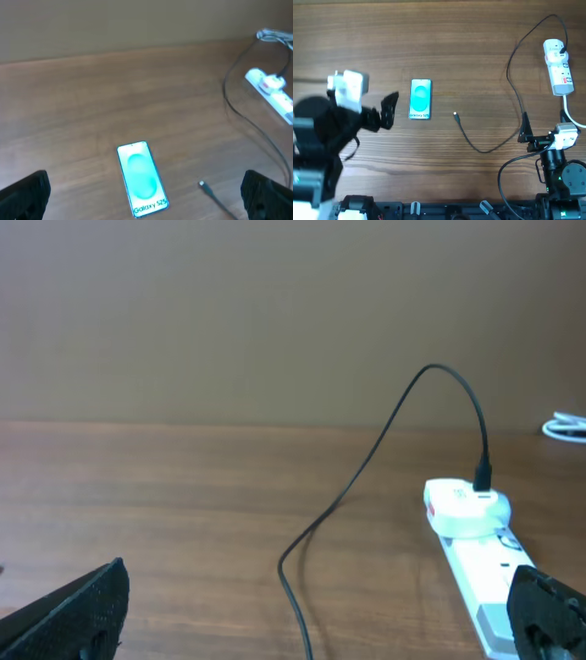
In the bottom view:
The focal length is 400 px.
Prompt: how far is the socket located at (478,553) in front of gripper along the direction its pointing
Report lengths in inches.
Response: 7.7 in.

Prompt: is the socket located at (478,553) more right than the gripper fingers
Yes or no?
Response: Yes.

